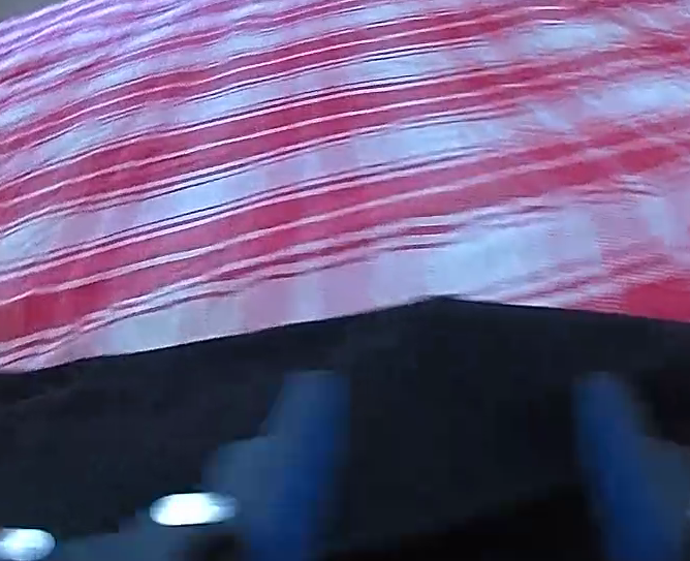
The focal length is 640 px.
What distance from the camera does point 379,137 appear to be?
0.440 metres

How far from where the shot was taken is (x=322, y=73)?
574 mm

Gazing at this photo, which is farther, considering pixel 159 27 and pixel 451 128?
pixel 159 27

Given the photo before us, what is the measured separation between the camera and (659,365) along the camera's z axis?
0.172 metres

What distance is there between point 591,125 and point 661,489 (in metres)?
0.348

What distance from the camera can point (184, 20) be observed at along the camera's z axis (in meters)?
0.879

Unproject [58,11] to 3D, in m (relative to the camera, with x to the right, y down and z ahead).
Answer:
(-0.688, -0.589, 1.257)

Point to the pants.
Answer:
[140,439]

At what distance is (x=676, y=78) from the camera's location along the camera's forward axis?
0.409 metres

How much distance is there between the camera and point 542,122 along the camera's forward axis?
402 millimetres

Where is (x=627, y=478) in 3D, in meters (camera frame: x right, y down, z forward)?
(0.040, 0.030, 0.082)

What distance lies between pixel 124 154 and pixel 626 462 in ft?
1.738

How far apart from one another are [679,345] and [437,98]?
1.153ft

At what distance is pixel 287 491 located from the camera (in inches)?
3.47

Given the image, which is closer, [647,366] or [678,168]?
[647,366]

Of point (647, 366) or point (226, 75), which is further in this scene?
point (226, 75)

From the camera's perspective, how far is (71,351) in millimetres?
330

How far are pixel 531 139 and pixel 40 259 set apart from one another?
1.180ft
